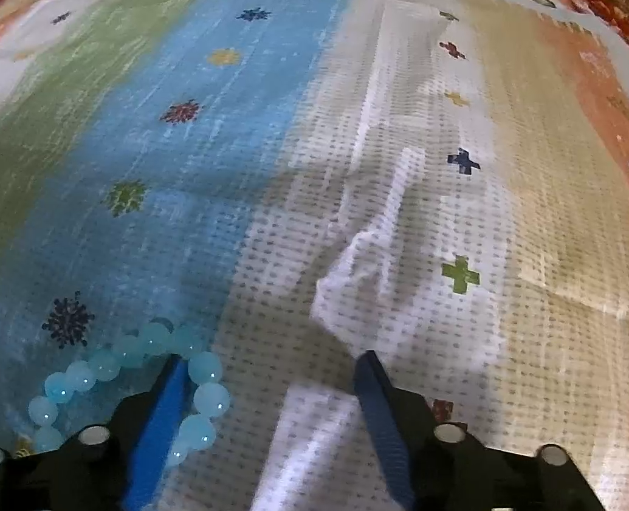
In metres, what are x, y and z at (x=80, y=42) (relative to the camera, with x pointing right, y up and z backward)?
(-0.175, 0.169, -0.213)

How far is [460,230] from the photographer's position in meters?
0.143

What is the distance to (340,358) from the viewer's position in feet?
0.382

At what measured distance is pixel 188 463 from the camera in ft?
0.322

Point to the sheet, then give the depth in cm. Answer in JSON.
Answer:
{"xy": [371, 277], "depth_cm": 13.1}

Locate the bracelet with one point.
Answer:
(134,387)

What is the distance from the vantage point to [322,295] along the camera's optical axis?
0.127 m

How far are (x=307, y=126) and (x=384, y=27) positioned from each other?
127 millimetres

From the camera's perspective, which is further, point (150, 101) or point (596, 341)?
point (150, 101)

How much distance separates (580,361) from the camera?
0.393 ft

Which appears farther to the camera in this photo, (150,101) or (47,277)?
(150,101)

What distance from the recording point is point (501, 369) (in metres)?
0.117

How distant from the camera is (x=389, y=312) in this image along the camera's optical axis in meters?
0.125

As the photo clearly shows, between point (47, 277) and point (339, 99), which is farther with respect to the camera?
point (339, 99)

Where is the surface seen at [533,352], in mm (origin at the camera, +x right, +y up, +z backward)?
(84, -35, -121)

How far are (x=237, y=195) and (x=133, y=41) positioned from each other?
0.566 feet

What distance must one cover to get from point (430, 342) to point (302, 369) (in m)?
0.044

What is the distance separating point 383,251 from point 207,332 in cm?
6.9

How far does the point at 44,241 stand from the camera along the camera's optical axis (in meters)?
0.134
